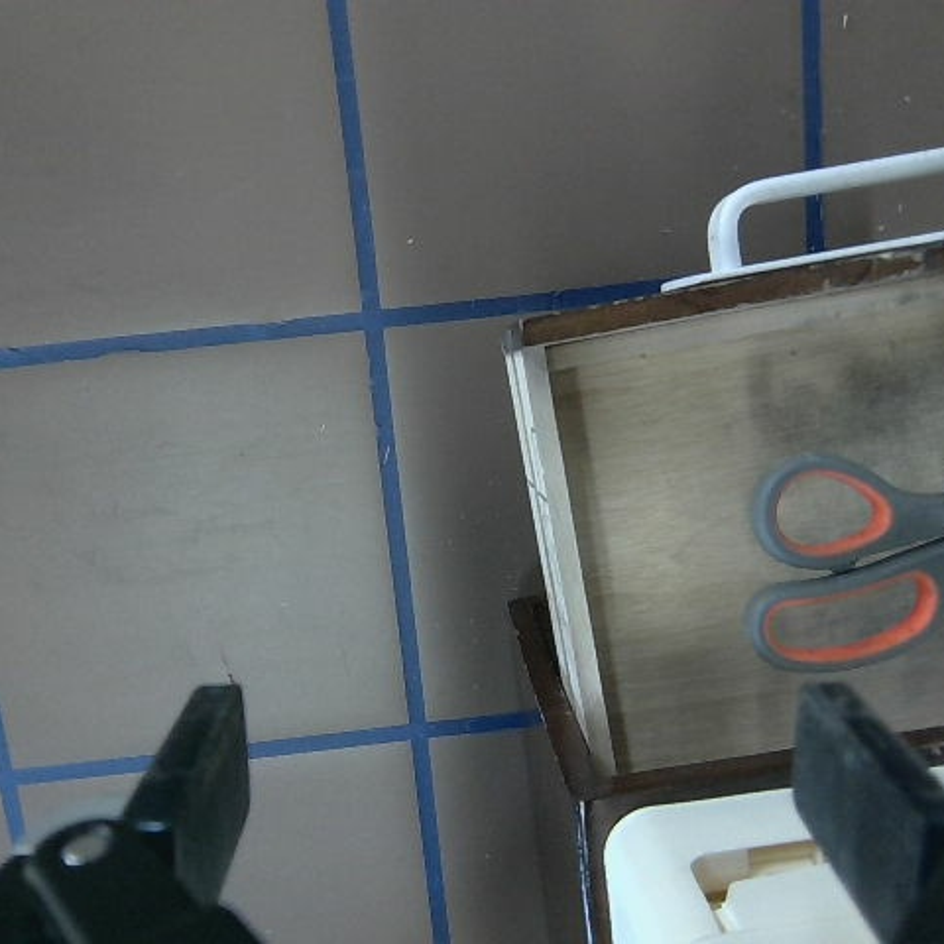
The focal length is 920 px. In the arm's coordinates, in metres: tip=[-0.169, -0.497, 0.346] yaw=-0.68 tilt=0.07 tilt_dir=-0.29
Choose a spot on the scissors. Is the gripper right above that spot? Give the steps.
Scissors: at (935, 539)
Where the gripper would land: (450, 427)
Error right in the image ≈ 0.167 m
Error up in the image ≈ -0.019 m
Image right, in the arm's axes = (cos(yaw), sin(yaw)) = (cos(-0.68), sin(-0.68)) = (0.778, -0.629)
Image up, in the arm's axes = (-sin(yaw), cos(yaw)) = (0.629, 0.778)
Move = error right × image right + error up × image up = 0.167 × (0.778, -0.629) + (-0.019) × (0.629, 0.778) = (0.118, -0.120) m
Target = tip + move = (-0.169, -0.497) + (0.118, -0.120) = (-0.051, -0.617) m
Distance to move = √(0.118² + (-0.120)²) = 0.168 m
Lined up (within 0.02 m)? 0.168 ≥ 0.02, so no
